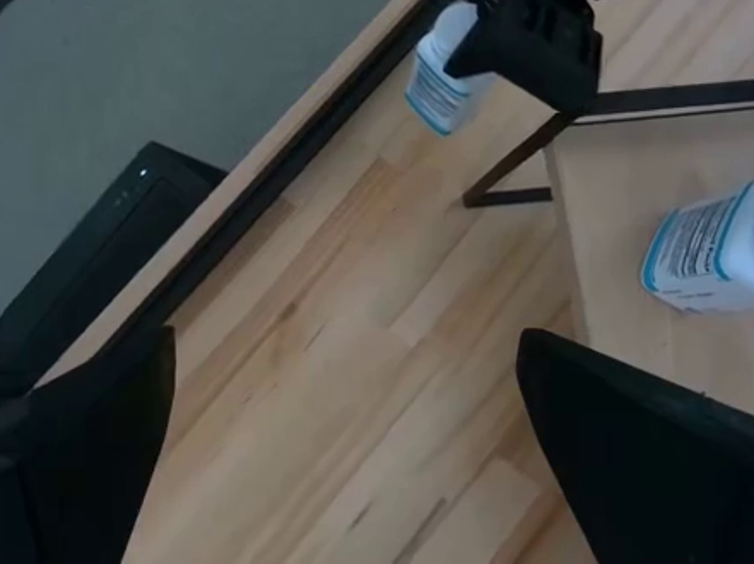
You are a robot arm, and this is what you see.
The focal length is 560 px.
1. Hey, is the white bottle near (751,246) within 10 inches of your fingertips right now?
Yes.
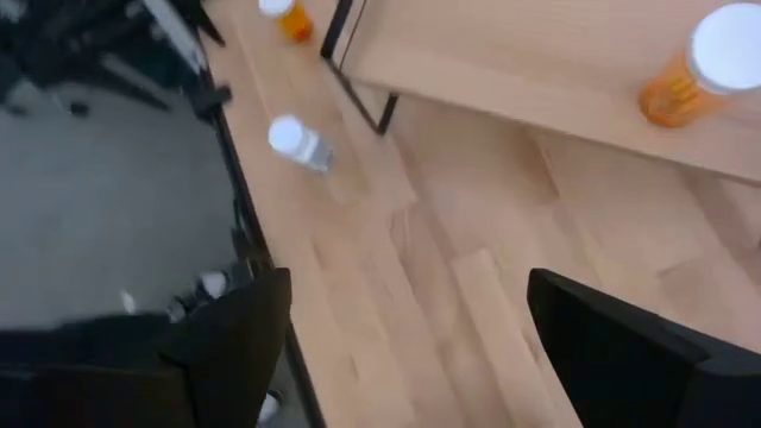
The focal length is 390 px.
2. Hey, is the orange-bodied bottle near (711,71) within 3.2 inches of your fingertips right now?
No.
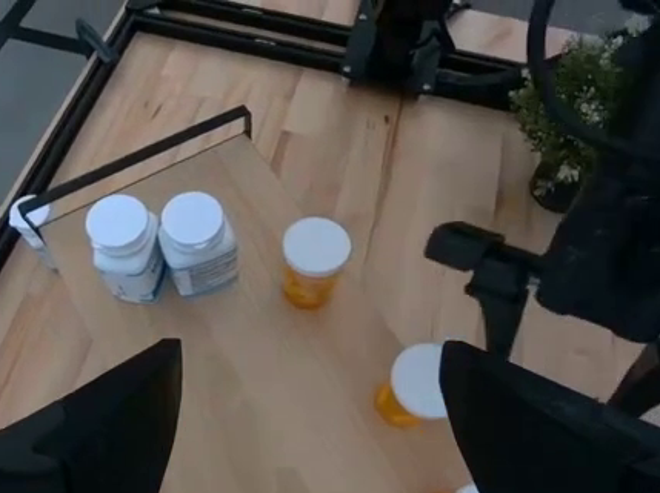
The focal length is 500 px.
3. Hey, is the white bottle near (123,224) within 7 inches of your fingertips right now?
No.
